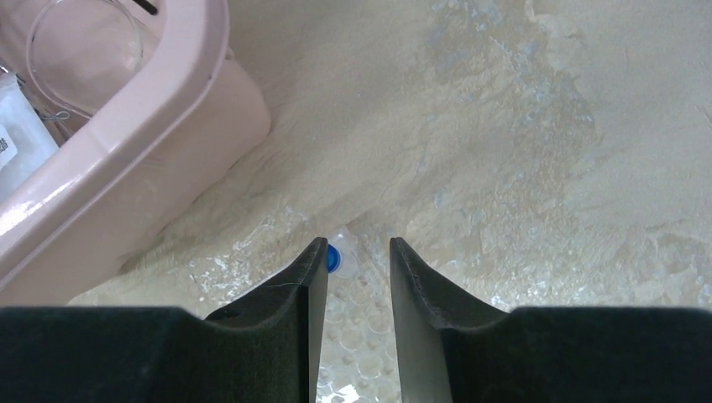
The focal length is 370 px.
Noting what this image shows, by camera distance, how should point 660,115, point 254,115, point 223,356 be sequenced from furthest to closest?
point 660,115 > point 254,115 > point 223,356

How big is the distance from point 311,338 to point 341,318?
0.482 ft

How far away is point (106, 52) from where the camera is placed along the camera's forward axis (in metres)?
0.242

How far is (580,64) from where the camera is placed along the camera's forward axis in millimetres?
229

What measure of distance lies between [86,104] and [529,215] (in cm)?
30.3

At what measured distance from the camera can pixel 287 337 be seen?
0.066m

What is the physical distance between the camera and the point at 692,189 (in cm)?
22.7

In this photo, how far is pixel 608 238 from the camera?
0.230 m

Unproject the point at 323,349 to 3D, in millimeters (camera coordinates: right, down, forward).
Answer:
(-26, 94, 240)

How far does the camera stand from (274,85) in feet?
0.785

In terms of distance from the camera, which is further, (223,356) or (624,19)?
(624,19)

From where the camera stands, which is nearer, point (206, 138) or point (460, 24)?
point (206, 138)

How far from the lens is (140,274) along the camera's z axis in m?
0.247

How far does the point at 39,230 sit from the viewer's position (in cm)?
10.0

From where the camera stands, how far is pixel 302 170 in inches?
9.43

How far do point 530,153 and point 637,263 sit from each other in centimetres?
9.8

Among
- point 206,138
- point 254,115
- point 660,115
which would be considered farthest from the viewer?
point 660,115

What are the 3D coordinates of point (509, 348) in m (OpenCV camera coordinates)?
(0.015, 0.014, 0.037)

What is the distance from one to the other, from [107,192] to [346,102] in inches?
6.27

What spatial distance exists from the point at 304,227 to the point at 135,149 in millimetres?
145

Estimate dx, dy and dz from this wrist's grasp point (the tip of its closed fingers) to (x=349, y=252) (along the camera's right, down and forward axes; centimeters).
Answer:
(-0.7, 1.4, 8.9)

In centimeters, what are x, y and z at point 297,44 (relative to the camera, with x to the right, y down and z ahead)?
(-4.3, -10.7, 23.8)

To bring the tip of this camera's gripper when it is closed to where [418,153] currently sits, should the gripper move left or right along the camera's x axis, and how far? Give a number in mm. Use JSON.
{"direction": "right", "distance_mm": 38}

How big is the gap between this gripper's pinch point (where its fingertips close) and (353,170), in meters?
0.096

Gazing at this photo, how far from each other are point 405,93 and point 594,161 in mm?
128

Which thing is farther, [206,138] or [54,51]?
[54,51]

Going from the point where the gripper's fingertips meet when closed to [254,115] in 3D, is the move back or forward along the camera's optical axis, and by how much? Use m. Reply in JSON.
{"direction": "forward", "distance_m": 0.040}
